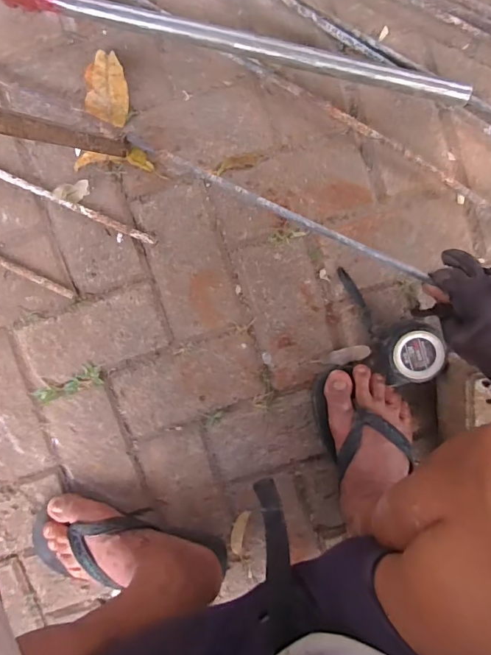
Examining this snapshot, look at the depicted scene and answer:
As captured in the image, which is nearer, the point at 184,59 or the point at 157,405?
the point at 184,59

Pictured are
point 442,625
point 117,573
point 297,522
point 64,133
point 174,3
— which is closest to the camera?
point 442,625

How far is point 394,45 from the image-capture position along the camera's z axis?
485mm

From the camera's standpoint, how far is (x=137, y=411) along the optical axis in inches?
23.33

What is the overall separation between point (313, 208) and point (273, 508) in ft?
1.154

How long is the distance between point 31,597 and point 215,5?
84.0cm

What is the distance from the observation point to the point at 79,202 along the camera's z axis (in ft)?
1.716

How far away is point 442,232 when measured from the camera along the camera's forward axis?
1.793 ft

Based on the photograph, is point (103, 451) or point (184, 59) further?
point (103, 451)

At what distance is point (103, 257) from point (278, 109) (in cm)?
30.0

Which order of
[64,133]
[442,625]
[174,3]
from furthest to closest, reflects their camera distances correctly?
1. [174,3]
2. [64,133]
3. [442,625]

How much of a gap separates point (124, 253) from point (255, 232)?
177 millimetres

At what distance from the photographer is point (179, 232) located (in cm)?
53.8

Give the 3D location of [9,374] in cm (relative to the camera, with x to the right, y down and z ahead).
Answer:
(-32.6, 6.0, 58.2)

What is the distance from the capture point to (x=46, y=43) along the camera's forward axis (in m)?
0.477

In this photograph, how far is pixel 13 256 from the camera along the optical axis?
542 millimetres

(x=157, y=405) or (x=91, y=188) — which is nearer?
(x=91, y=188)

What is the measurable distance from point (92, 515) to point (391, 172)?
592 mm

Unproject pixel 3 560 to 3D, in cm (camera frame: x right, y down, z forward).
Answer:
(-34.5, 32.3, 63.4)

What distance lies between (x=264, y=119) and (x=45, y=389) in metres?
0.464

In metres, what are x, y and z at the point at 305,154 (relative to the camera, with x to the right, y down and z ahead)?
(0.076, -0.225, 0.519)

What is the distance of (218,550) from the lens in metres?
0.654

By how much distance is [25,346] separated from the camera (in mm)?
568
